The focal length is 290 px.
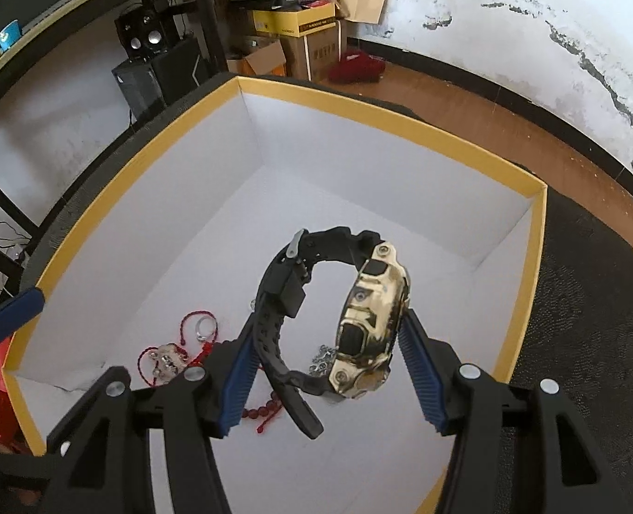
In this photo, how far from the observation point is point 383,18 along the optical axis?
1.034 metres

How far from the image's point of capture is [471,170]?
0.474 feet

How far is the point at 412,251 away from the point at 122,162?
404 millimetres

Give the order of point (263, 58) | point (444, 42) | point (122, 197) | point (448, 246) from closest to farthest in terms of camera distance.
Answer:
1. point (122, 197)
2. point (448, 246)
3. point (263, 58)
4. point (444, 42)

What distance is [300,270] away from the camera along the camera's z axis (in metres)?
0.119

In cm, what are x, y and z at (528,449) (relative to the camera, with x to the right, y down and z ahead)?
(5.4, 5.2, 4.5)

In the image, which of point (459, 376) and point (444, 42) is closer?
point (459, 376)

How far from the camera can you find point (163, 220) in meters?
0.210

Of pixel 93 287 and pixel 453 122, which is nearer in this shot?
pixel 93 287

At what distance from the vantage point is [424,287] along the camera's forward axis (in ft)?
0.688

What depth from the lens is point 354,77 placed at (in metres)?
1.116

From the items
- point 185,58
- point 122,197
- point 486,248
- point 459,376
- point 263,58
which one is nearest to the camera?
point 459,376

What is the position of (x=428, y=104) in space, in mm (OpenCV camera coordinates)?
(483, -669, 1039)

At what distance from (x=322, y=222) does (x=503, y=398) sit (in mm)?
203

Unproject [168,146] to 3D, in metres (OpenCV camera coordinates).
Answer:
(-0.111, -0.081, 0.179)

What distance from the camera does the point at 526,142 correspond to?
0.911 m

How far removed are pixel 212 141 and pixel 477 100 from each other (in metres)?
1.367

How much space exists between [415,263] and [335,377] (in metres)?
0.160

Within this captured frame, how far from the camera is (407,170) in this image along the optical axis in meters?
0.177

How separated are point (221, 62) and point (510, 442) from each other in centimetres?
104.1

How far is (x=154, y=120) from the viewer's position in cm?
36.7

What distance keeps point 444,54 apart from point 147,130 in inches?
53.61

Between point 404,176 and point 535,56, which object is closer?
point 404,176
